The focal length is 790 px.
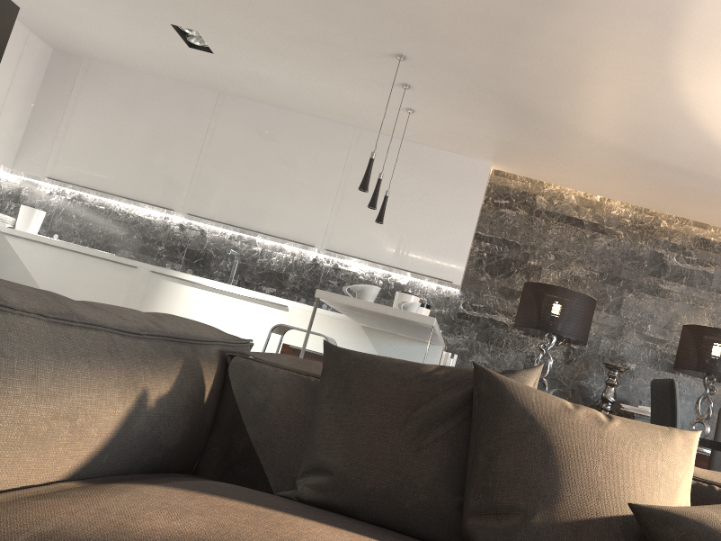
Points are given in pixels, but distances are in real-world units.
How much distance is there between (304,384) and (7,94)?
18.3 feet

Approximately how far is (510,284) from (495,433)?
5.17 metres

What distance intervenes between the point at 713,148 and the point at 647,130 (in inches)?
16.6

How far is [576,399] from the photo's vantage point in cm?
629

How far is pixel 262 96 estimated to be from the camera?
253 inches

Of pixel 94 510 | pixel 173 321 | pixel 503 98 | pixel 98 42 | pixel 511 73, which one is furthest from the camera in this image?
pixel 98 42

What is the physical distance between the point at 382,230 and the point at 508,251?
109 centimetres

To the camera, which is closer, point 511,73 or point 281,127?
point 511,73

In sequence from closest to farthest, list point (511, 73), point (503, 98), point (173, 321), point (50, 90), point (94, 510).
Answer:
point (94, 510) → point (173, 321) → point (511, 73) → point (503, 98) → point (50, 90)

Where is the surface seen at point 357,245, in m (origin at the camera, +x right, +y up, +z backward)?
(-0.02, 0.20, -6.34)

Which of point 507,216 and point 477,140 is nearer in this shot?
point 477,140

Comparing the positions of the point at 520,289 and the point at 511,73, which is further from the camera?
the point at 520,289

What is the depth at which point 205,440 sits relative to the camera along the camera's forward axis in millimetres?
1778

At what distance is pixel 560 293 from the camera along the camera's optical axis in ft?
19.1

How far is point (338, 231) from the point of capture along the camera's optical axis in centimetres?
638

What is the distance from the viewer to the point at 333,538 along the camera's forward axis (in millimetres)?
1215

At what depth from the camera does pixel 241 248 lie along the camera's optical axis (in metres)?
6.79

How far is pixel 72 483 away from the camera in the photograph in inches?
52.2

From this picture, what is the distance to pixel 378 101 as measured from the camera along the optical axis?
18.6 feet

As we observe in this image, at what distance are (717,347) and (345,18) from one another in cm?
358

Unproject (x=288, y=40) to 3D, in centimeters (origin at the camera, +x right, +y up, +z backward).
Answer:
(-44, 143, -506)

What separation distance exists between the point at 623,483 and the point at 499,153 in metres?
4.86

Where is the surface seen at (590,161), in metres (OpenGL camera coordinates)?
(1.65, 0.79, -5.55)
